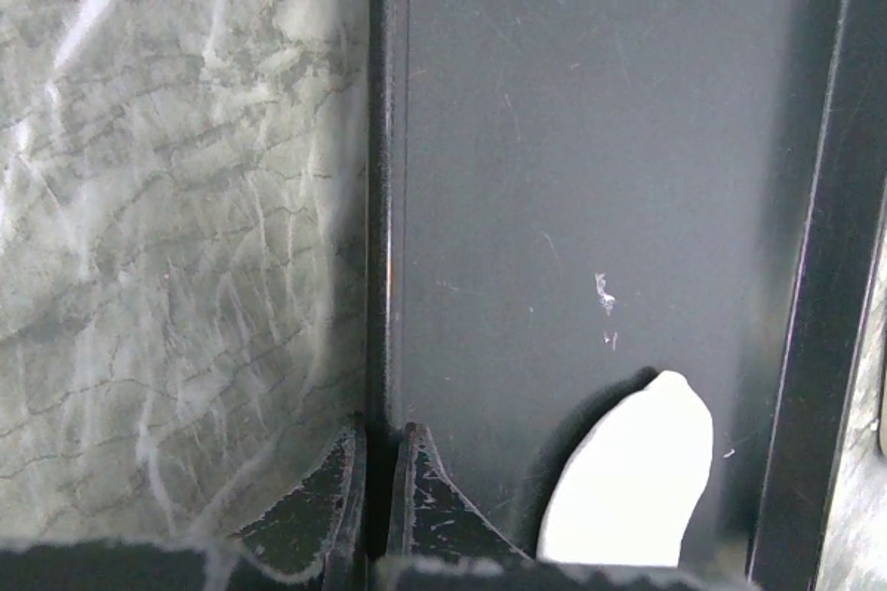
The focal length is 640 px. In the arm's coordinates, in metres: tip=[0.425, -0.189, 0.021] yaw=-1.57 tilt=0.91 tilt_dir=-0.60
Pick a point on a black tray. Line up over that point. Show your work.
Black tray: at (649, 141)
Spot straight below the gripper: (368, 423)
Gap right in the image ≈ 0.097 m
Gap up in the image ≈ 0.076 m
Image right, in the arm's axes = (cos(yaw), sin(yaw)) = (cos(-1.57), sin(-1.57)) = (0.001, -1.000)
Image up, in the arm's axes = (-sin(yaw), cos(yaw)) = (1.000, 0.001)
Move = gap right * image right + gap up * image up = 0.097 * (0.001, -1.000) + 0.076 * (1.000, 0.001) = (0.076, -0.097) m
Goal = tip + move = (0.425, -0.189) + (0.076, -0.097) = (0.501, -0.286) m
Length of the move = sqrt(0.076^2 + (-0.097)^2) = 0.123 m
Already lined up (within 0.02 m)? 0.123 >= 0.02, so no
